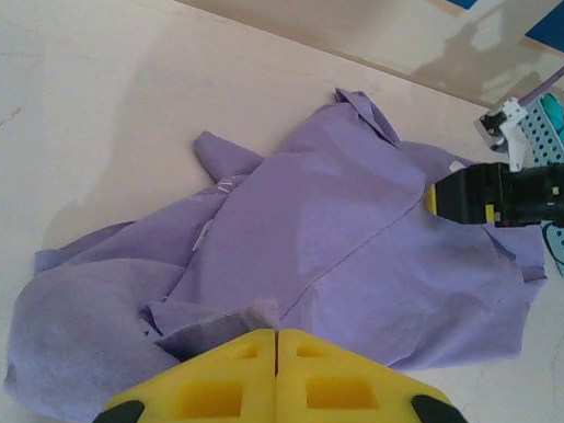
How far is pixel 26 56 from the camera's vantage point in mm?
394

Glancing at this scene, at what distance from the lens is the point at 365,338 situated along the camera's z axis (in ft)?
1.314

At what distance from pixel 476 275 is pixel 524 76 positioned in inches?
17.99

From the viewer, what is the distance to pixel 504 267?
50.2 cm

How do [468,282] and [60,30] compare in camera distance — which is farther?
[468,282]

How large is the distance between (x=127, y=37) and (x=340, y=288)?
34.9 cm

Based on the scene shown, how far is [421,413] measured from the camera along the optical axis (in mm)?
62

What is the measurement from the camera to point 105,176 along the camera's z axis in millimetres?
375

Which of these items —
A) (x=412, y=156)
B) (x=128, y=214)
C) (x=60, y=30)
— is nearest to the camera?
(x=128, y=214)

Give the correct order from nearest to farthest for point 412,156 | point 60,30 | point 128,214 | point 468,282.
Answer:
point 128,214 → point 60,30 → point 468,282 → point 412,156

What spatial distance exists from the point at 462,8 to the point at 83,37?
1.665ft

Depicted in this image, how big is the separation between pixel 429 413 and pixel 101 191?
13.99 inches

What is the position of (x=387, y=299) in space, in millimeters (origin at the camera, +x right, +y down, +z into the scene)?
(102, 86, 427)

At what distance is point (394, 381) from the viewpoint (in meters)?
0.071

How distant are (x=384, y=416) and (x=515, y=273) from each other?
0.515 meters

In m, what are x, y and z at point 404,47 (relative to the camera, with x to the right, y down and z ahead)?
(0.189, -0.253, 0.657)

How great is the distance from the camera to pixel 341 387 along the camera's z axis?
73 mm

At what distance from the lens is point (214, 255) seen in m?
0.346

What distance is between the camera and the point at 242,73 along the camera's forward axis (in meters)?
0.518

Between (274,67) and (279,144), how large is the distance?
12.5 centimetres

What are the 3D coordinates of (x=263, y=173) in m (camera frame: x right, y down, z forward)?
(-0.018, -0.036, 0.411)

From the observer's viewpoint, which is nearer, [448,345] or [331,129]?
[448,345]

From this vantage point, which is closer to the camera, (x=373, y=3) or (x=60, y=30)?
(x=60, y=30)
